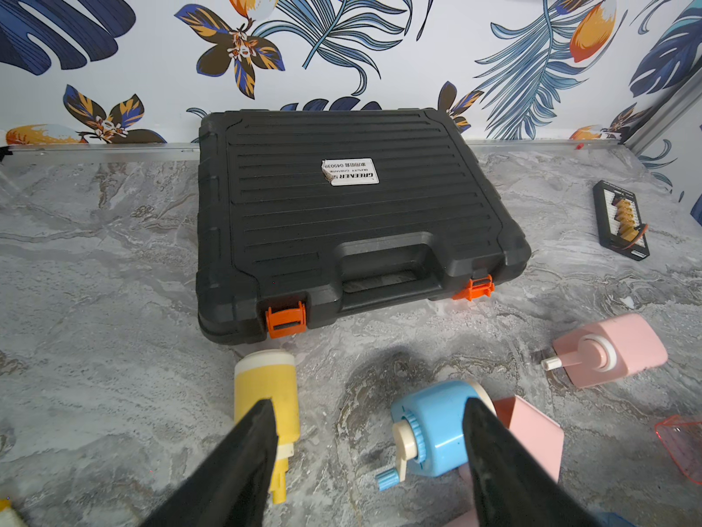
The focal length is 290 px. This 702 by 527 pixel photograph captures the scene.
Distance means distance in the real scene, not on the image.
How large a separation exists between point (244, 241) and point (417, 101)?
0.38 metres

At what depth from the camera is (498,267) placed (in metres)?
0.33

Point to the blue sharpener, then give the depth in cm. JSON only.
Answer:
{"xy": [439, 429], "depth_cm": 22.6}

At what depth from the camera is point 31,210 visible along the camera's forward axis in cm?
36.5

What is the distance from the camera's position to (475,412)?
0.294 ft

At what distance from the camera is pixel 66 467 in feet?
0.85

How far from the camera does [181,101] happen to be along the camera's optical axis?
423mm

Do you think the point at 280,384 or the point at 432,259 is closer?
the point at 280,384

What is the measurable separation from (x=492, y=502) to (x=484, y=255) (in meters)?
0.28

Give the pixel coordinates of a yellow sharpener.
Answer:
(270, 392)

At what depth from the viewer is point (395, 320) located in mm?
353

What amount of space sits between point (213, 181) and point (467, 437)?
0.32 meters

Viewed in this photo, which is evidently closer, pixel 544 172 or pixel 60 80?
pixel 60 80

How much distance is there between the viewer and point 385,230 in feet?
1.04

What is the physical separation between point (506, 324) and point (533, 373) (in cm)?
5.9

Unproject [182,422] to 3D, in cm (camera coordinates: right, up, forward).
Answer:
(-15.0, -13.3, 28.3)

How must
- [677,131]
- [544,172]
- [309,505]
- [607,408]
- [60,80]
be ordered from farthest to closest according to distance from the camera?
1. [677,131]
2. [544,172]
3. [60,80]
4. [607,408]
5. [309,505]

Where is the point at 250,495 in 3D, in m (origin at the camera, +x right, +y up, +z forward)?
(-0.026, -0.056, 0.081)

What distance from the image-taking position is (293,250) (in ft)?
0.96
